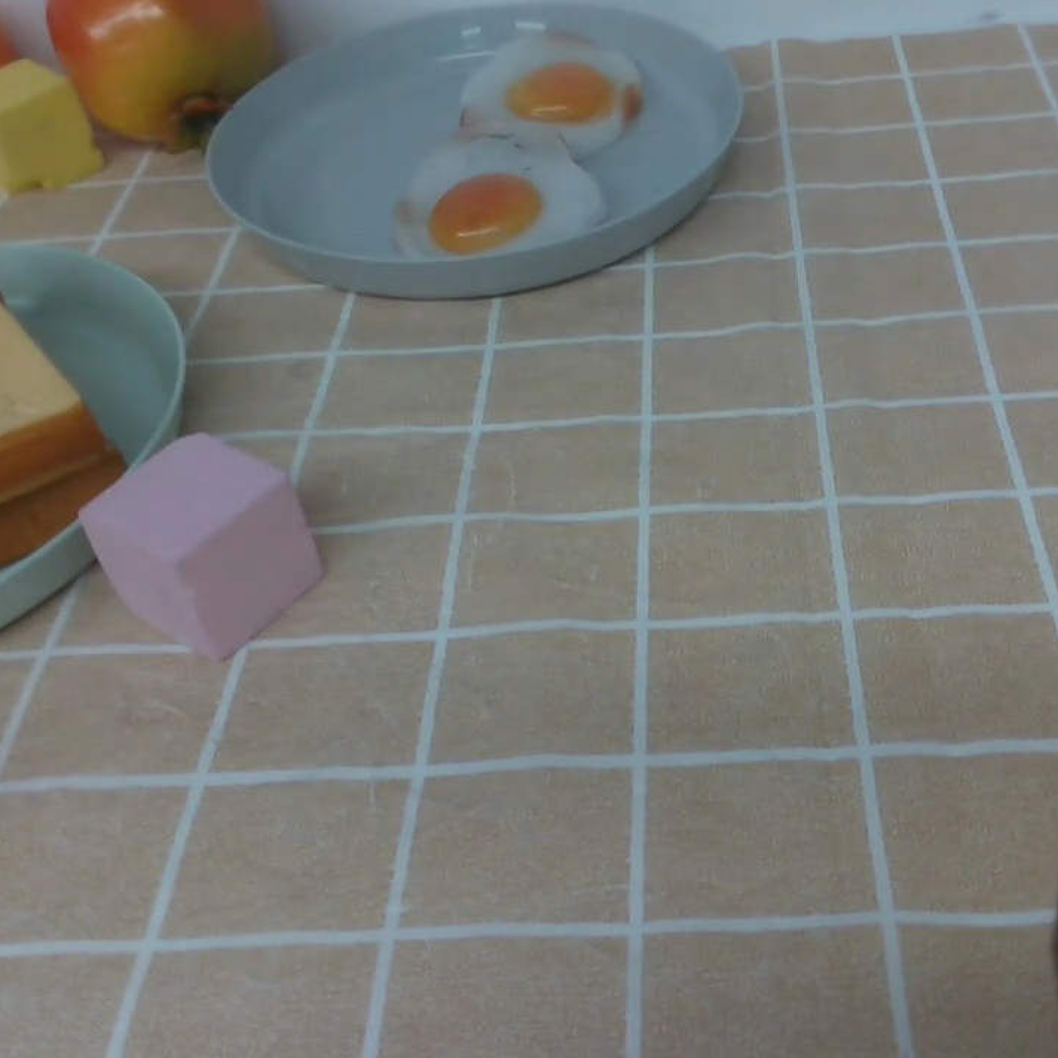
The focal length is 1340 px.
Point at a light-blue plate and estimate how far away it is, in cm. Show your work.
Pixel: (327, 134)
Endpoints: (211, 183), (738, 121)
Size in pixels = sqrt((738 - 211)^2 + (183 - 121)^2) = 531 px
Physical size ≈ 18.4 cm
Distance = focal length * physical size / size in pixels = 1340 * 18.4 / 531 = 46.4 cm
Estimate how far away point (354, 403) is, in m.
0.392
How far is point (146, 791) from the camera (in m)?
0.295
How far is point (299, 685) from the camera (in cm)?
31.3
